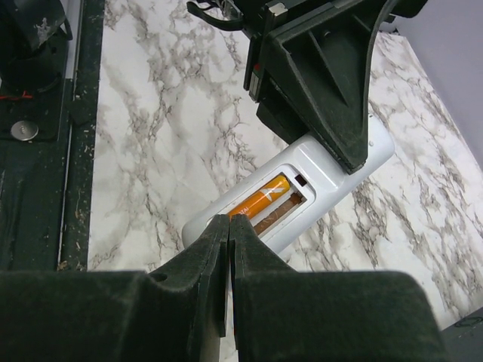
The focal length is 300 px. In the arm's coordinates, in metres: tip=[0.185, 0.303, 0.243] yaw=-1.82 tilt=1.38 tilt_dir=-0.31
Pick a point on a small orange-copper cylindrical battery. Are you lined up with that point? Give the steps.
Small orange-copper cylindrical battery: at (252, 207)
Where the gripper would land if lowered vertically: (181, 291)
Offset right in the picture ≈ 0.012 m
Offset up in the picture ≈ 0.010 m
Picture right, in the arm's axes = (cos(yaw), sin(yaw)) = (cos(-1.82), sin(-1.82)) = (-0.247, -0.969)
Picture up, in the arm's axes = (-sin(yaw), cos(yaw)) = (0.969, -0.247)
Move = offset right × picture right + offset up × picture up = 0.012 × (-0.247, -0.969) + 0.010 × (0.969, -0.247) = (0.007, -0.014) m
New position = tip + move = (0.185, 0.303) + (0.007, -0.014) = (0.192, 0.289) m
Length of the move = √(0.007² + (-0.014)²) = 0.016 m
Lined up (within 0.02 m)? 0.016 < 0.02, so yes
